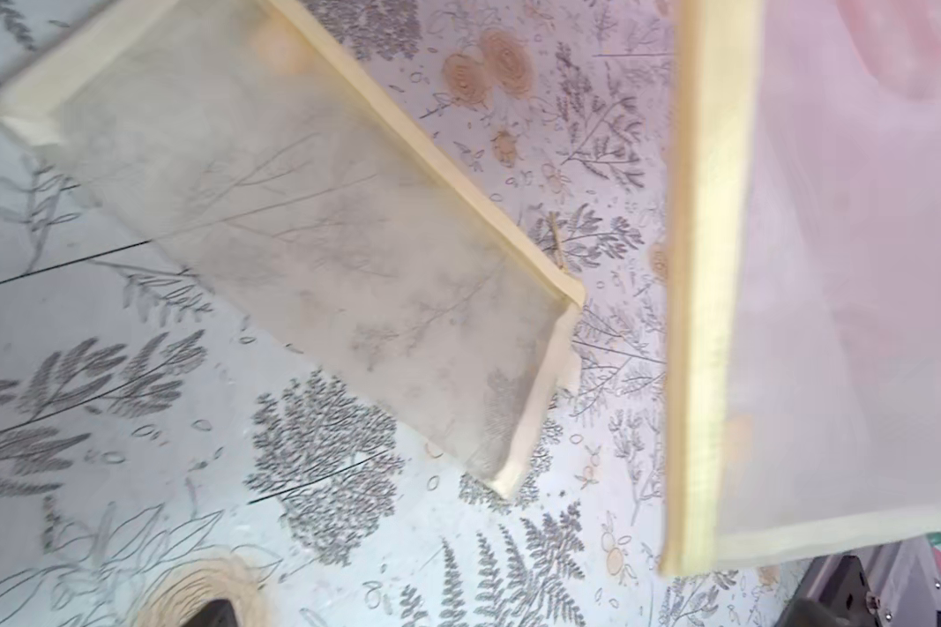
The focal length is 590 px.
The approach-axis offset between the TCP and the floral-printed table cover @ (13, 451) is 6.0 centimetres.
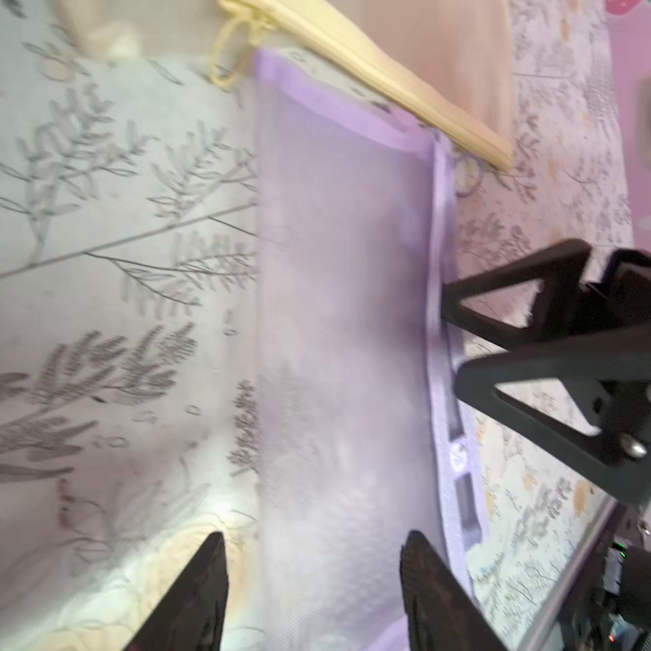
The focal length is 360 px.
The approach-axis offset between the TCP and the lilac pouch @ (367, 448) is 7.2 centimetres.
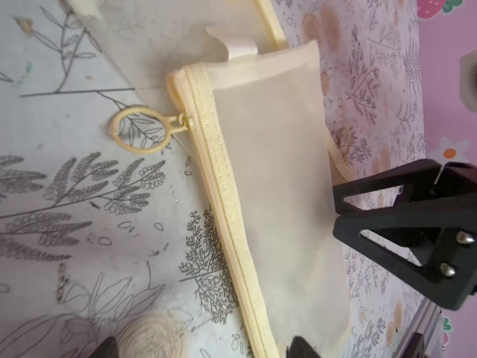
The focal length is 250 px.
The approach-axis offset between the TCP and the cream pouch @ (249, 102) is 9.7 centimetres.
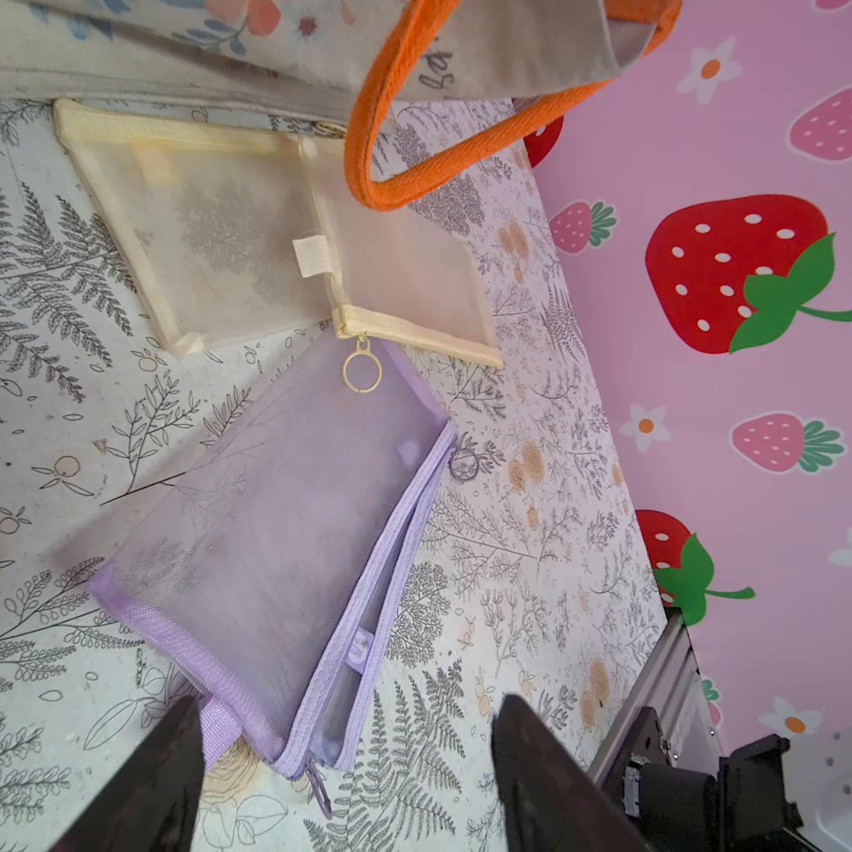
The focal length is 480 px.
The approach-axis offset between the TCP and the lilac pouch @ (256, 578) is 11.6 centimetres.
